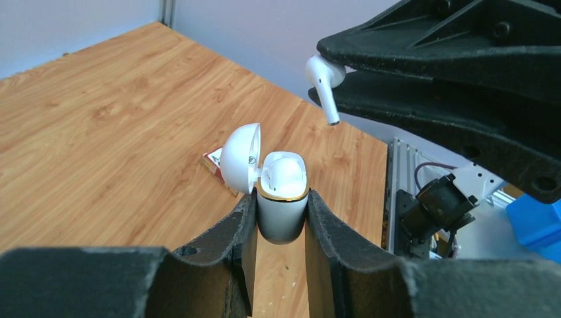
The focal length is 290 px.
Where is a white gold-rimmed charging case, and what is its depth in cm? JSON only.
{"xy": [279, 178], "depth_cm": 11.9}
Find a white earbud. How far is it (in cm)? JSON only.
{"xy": [326, 73], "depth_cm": 12.1}
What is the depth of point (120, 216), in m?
0.39
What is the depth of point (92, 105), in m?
0.50
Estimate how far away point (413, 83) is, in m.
0.14
